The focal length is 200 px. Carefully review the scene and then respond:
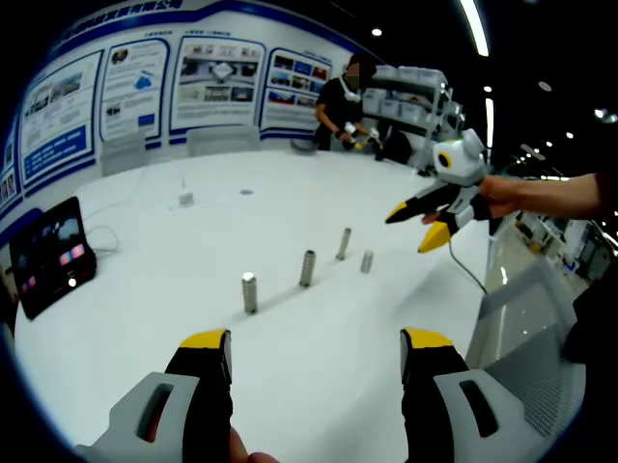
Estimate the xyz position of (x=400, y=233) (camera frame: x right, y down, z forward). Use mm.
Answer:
(212, -6, 463)

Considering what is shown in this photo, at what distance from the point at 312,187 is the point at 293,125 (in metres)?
2.089

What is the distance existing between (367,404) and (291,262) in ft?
0.753

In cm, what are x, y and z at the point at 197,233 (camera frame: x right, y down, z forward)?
(-21.3, -0.5, 33.8)

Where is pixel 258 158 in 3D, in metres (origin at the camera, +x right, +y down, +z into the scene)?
(-0.257, -0.371, 0.904)

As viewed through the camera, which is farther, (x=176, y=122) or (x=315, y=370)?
(x=176, y=122)

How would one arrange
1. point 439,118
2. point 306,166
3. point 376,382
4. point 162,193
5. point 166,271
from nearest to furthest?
point 376,382 < point 166,271 < point 162,193 < point 306,166 < point 439,118

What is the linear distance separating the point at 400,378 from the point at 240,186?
1.910 ft

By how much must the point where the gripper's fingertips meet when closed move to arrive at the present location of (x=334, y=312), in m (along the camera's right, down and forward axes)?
(0.025, 0.038, 0.132)

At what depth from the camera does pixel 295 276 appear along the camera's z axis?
294 mm

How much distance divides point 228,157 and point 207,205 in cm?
55.2

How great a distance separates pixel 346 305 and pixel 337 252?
0.388 ft

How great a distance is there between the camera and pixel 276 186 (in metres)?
0.598

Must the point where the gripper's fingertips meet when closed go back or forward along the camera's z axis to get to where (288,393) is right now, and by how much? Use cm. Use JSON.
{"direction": "forward", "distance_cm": 3.6}

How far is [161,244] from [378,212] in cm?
52.5

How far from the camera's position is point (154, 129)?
129.1 cm

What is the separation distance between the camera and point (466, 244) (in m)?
0.485

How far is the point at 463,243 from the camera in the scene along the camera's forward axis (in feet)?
1.584

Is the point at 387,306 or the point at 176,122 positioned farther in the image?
the point at 176,122

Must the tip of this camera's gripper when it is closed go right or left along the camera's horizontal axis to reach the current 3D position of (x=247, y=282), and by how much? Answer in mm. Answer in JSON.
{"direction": "left", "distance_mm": 69}

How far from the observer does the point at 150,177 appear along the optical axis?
1.848 feet

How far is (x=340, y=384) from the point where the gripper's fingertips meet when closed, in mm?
106

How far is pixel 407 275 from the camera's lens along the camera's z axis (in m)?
0.332

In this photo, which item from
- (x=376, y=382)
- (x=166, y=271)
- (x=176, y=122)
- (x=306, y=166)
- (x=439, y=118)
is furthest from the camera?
(x=439, y=118)

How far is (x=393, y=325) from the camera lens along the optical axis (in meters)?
0.237

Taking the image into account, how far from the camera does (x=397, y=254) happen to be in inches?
15.14

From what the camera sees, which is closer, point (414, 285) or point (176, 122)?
point (414, 285)
